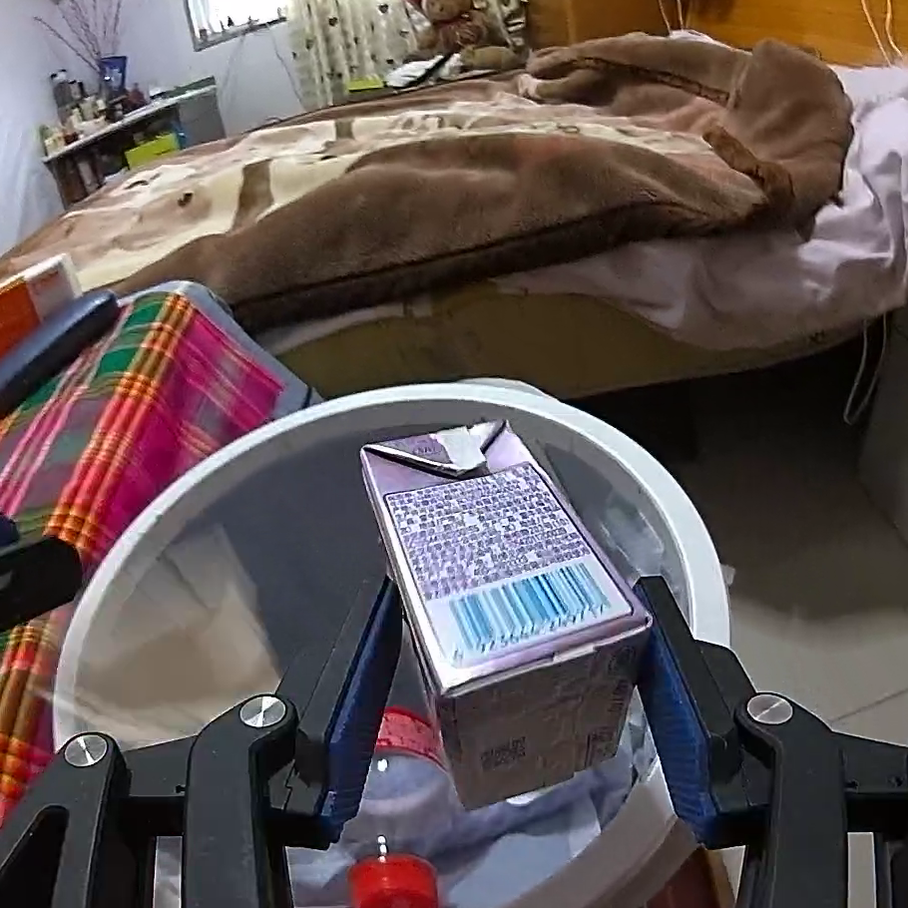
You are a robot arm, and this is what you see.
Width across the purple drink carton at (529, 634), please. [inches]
1.4 inches

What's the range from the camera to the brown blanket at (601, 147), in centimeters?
58.7 centimeters

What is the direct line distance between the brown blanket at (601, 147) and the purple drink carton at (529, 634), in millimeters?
606 millimeters

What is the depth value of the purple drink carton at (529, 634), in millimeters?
93 millimeters

